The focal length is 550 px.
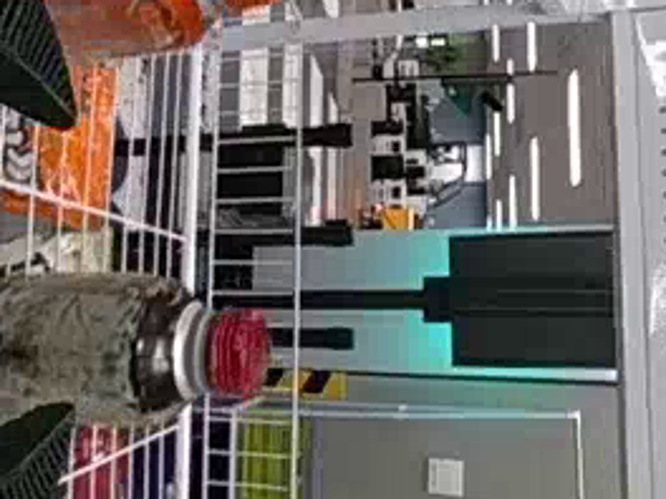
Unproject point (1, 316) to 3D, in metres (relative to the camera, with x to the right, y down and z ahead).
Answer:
(-0.140, 0.028, 0.218)

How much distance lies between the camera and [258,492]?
5.791 ft

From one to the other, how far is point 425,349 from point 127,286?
1.960 metres

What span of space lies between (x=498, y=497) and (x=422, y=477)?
26.1 cm

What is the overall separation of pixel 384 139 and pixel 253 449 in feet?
23.824

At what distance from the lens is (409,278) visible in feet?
7.053

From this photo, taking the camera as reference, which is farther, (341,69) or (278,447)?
(341,69)

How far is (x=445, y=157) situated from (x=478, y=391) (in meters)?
6.764

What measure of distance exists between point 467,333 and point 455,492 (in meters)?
0.890

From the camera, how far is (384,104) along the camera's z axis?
855.5 centimetres

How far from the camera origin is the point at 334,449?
2.036 meters

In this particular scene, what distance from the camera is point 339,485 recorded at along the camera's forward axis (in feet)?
6.626

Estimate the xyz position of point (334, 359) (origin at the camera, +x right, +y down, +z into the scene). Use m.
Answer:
(0.001, 0.430, 2.133)

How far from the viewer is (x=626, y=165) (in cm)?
41.8

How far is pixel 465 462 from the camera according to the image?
6.385 feet

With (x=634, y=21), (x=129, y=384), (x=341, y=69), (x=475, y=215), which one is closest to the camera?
(x=129, y=384)

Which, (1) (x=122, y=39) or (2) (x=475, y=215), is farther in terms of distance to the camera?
(2) (x=475, y=215)

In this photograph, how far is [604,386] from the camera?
6.286ft

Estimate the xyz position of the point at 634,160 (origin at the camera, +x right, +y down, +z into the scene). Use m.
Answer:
(0.220, -0.066, 0.418)

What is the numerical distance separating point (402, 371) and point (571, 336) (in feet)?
2.859

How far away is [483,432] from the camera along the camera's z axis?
1.947 metres

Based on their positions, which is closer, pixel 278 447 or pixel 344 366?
pixel 278 447

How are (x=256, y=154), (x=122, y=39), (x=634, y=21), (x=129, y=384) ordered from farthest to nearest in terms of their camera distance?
(x=256, y=154)
(x=634, y=21)
(x=122, y=39)
(x=129, y=384)
